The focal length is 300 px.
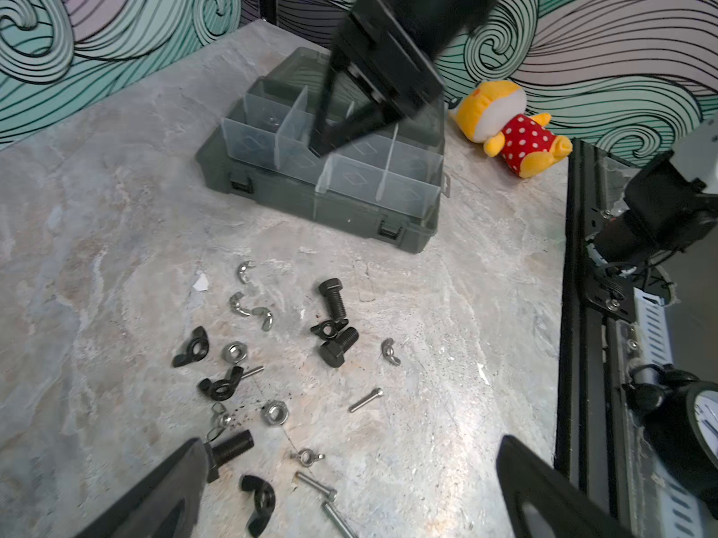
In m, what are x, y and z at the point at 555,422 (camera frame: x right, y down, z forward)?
(0.204, 0.149, 0.315)

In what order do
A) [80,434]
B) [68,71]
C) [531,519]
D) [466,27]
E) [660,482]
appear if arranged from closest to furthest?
[531,519] < [466,27] < [80,434] < [660,482] < [68,71]

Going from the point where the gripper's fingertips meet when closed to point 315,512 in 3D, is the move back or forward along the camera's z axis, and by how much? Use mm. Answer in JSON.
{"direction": "forward", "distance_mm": 144}

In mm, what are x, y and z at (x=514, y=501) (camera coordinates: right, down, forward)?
(43, 61, 85)

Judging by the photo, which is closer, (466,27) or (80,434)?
(466,27)

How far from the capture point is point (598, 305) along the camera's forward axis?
39.5 centimetres

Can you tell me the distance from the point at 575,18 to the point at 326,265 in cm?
59.4

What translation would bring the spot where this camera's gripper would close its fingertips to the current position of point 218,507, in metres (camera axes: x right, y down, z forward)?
(-0.107, 0.121, 0.135)

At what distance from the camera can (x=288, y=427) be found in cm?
26.7

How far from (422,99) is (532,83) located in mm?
568

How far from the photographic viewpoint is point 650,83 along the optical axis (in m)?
0.55

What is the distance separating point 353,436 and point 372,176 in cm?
27.7

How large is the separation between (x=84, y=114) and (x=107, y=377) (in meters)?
0.38

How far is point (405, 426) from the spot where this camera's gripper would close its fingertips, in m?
0.21

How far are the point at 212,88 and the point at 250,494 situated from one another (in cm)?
55.3

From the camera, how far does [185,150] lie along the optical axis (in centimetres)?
42.2

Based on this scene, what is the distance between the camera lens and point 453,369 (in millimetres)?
324

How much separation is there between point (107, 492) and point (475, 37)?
80.4 centimetres

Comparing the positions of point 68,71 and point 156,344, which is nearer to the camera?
point 156,344

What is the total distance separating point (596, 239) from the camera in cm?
43.9

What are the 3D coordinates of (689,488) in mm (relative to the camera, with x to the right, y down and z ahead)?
(321, 200, 297)

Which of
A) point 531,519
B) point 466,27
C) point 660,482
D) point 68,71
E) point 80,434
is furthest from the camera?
point 68,71

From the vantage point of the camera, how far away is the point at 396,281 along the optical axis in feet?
1.21

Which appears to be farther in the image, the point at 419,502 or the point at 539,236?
the point at 539,236

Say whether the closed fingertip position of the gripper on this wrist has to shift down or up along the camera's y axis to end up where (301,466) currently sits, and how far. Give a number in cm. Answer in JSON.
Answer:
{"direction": "down", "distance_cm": 10.5}

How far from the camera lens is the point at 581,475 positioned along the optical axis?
29.2 cm

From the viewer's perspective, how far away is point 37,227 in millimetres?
321
